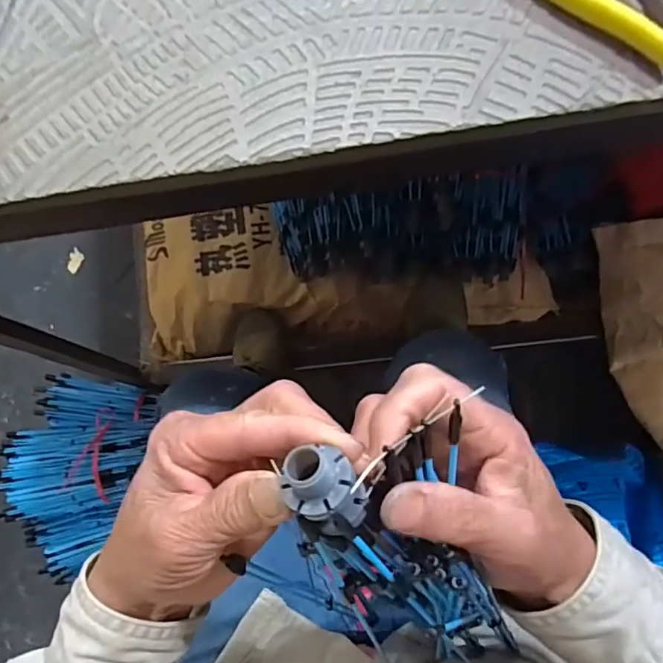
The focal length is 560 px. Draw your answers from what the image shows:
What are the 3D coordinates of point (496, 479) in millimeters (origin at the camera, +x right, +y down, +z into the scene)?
(65, 60, 217)

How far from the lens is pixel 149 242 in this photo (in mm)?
969

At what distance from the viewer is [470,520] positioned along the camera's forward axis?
19.1 centimetres

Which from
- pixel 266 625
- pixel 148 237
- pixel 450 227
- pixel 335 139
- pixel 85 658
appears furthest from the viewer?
pixel 148 237

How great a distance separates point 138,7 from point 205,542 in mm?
305

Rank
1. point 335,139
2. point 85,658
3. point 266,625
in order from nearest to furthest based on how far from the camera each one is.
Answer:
point 85,658 < point 335,139 < point 266,625

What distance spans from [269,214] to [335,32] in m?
0.588

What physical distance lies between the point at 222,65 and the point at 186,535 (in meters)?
0.257

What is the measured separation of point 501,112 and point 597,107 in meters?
0.047

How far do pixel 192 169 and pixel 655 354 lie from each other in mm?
709

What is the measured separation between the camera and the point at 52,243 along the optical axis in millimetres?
1143

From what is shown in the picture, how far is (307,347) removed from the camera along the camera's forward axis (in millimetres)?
935

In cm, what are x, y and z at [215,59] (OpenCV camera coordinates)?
(-6.3, -14.2, 33.7)

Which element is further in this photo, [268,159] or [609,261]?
[609,261]

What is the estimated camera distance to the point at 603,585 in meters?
0.224

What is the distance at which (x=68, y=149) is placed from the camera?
335 mm

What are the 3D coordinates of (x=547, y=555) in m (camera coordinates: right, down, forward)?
(0.082, 0.086, 0.203)

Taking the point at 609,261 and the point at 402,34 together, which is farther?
the point at 609,261

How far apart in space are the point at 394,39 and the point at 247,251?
1.998ft

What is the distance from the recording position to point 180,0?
0.350 metres

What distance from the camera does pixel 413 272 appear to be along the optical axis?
0.899 meters

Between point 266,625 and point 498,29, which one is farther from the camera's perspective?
point 266,625

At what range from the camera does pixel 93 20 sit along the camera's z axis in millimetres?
353
